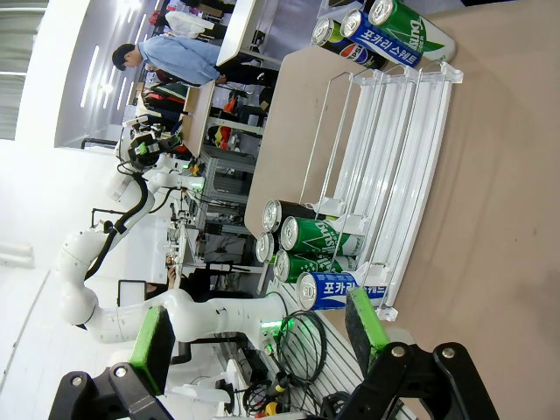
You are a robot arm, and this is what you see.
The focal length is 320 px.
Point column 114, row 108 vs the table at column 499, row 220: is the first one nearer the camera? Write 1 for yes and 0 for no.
0
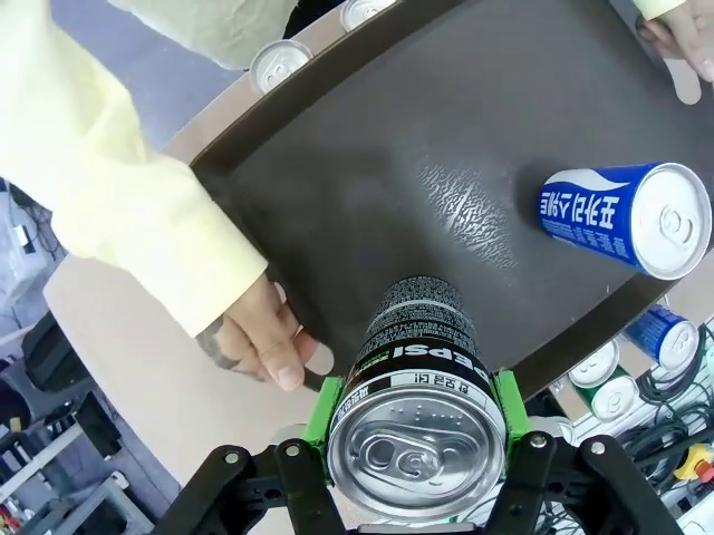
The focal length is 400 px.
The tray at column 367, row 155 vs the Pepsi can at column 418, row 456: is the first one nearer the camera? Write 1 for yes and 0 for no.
0
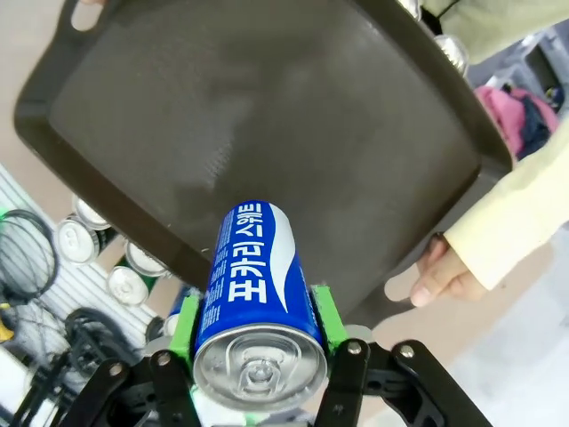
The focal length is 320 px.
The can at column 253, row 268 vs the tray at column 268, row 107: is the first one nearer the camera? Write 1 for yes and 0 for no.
1
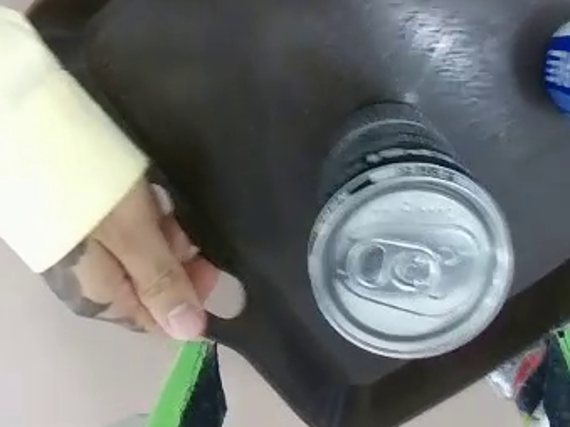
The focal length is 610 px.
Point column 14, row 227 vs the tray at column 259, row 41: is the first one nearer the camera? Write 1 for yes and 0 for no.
1
